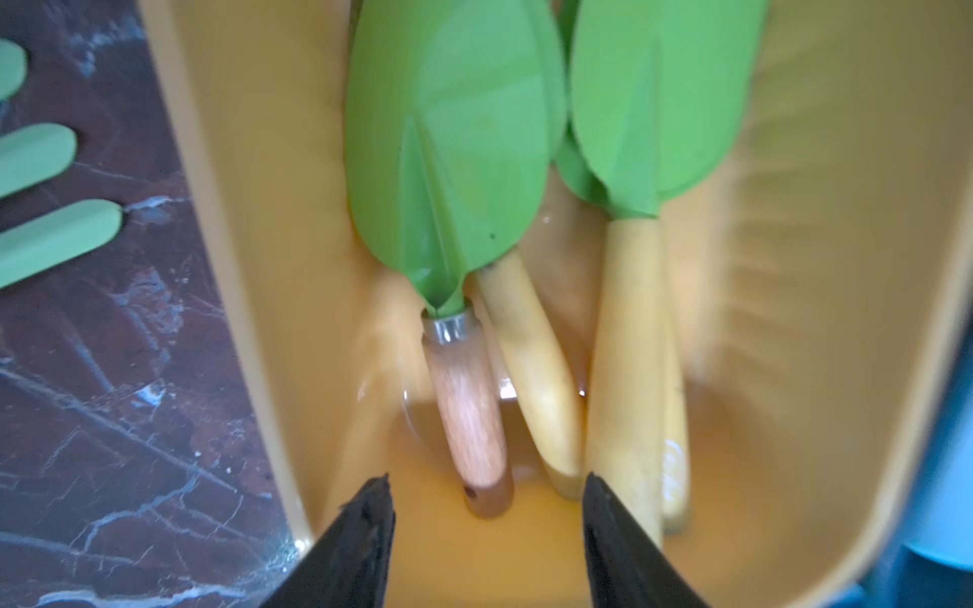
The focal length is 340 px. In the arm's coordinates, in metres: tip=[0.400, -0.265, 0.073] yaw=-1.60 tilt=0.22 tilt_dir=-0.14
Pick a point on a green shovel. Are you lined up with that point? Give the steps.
Green shovel: pixel (664, 58)
Where the gripper would land: (483, 429)
Error right in the picture ≈ 0.058 m
Error up in the picture ≈ 0.116 m
Picture right, in the arm's axes = (cos(yaw), sin(yaw)) = (cos(-1.60), sin(-1.60)) = (-0.029, -1.000)
Picture up, in the arm's axes = (-sin(yaw), cos(yaw)) = (1.000, -0.029)
Move = error right × picture right + error up × picture up = 0.058 × (-0.029, -1.000) + 0.116 × (1.000, -0.029) = (0.114, -0.061) m
Target = tip + move = (0.400, -0.265) + (0.114, -0.061) = (0.514, -0.326) m
Distance to move = √(0.114² + (-0.061)²) = 0.129 m
Lined up (within 0.02 m)? 0.129 ≥ 0.02, so no
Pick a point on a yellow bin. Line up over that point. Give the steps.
Yellow bin: pixel (822, 237)
Where the gripper would land: (483, 429)
Error right in the picture ≈ 0.103 m
Error up in the picture ≈ 0.065 m
Picture right, in the arm's axes = (cos(yaw), sin(yaw)) = (cos(-1.60), sin(-1.60)) = (-0.029, -1.000)
Picture up, in the arm's axes = (-sin(yaw), cos(yaw)) = (1.000, -0.029)
Move = error right × picture right + error up × picture up = 0.103 × (-0.029, -1.000) + 0.065 × (1.000, -0.029) = (0.062, -0.105) m
Target = tip + move = (0.400, -0.265) + (0.062, -0.105) = (0.462, -0.370) m
Distance to move = √(0.062² + (-0.105)²) = 0.122 m
Already lined up (within 0.02 m)? 0.122 ≥ 0.02, so no
